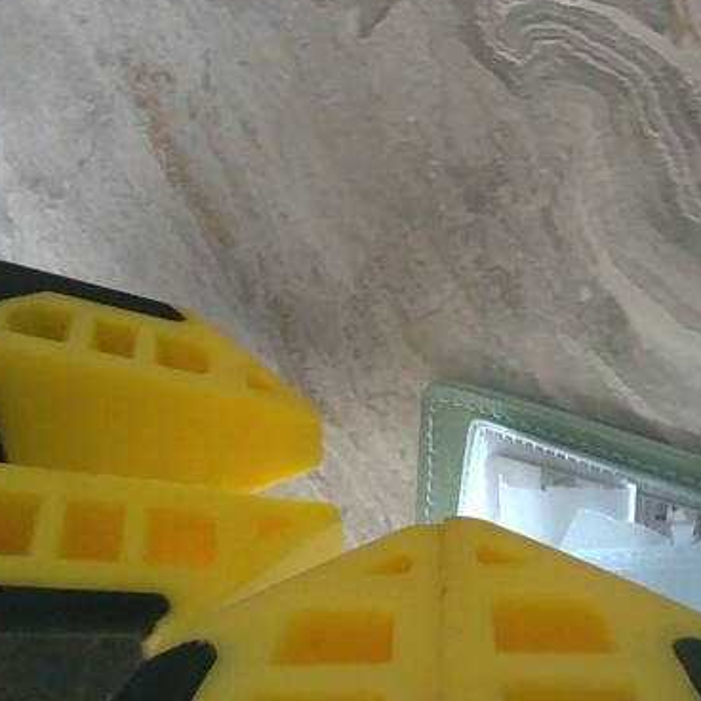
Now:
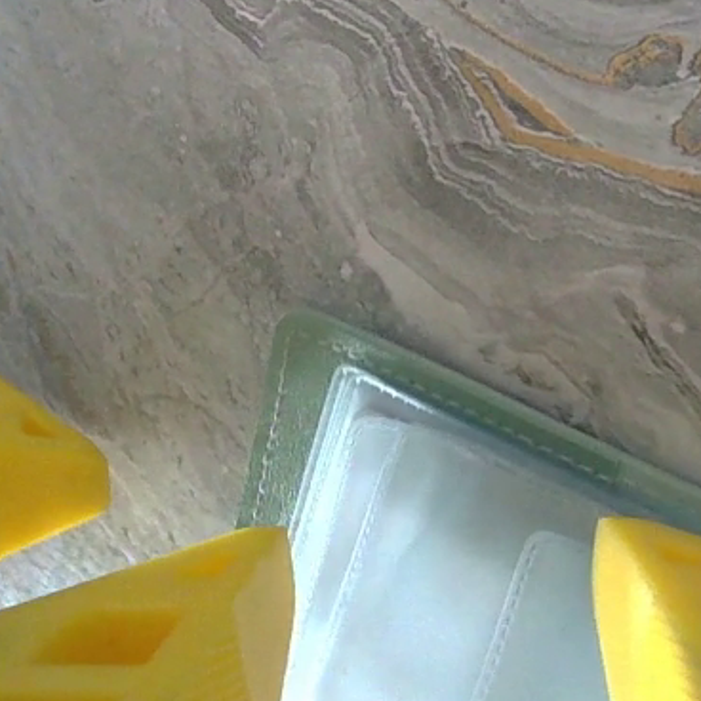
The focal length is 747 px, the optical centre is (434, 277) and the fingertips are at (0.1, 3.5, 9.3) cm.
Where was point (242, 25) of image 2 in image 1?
[501, 64]
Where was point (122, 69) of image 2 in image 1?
[381, 98]
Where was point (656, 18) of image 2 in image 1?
out of view
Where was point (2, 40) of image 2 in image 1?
[271, 69]
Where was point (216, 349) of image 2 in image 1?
[448, 355]
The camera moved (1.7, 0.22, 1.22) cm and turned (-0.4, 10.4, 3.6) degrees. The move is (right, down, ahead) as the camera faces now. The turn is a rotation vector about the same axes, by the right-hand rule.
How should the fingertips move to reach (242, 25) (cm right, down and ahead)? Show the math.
Same point in image 1: (501, 64)
Lens distortion: small
With the camera's turn undone = (501, 64) rotated by (0.4, -10.4, -3.6) degrees = (351, 58)
Shift in x = 351 − 242 = 109 px
Pixels from centre = 351 − 434 = -83 px
Depth = (focal length × move right − pixels from centre × move ahead) / shift = (747 × 1.7 − (-83) × 1.22) / 109 = (1269.9 − (-101.26)) / 109 = 1371.16 / 109 = 12.6 cm
Right of the camera = (x − centre x) × depth / focal length = (242 − 434) × 12.6 / 747 = -3.2 cm
Down from the camera = (y − centre y) × depth / focal length = (25 − 277) × 12.6 / 747 = -4.3 cm
Offset = (right, down, depth) − fingertips = (-3.2, -4.3, 12.6) − (0.1, 3.5, 9.3) = (-3.3, -7.8, 3.3) cm
Would closing now pinch that exact spot? no
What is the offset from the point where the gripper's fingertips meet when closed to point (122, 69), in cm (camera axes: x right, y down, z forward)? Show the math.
Same point in image 1: (381, 98)
Lens distortion: small
With the camera's turn undone = (381, 98) rotated by (0.4, -10.4, -3.6) degrees = (229, 95)
Shift in x = 229 − 122 = 107 px
Pixels from centre = 229 − 434 = -205 px
Depth = (focal length × move right − pixels from centre × move ahead) / shift = (747 × 1.7 − (-205) × 1.22) / 107 = (1269.9 − (-250.1)) / 107 = 1520 / 107 = 14.2 cm
Right of the camera = (x − centre x) × depth / focal length = (122 − 434) × 14.2 / 747 = -5.9 cm
Down from the camera = (y − centre y) × depth / focal length = (69 − 277) × 14.2 / 747 = -4.0 cm
Offset = (right, down, depth) − fingertips = (-5.9, -4.0, 14.2) − (0.1, 3.5, 9.3) = (-6.0, -7.5, 4.9) cm
Would closing now pinch that exact spot? no
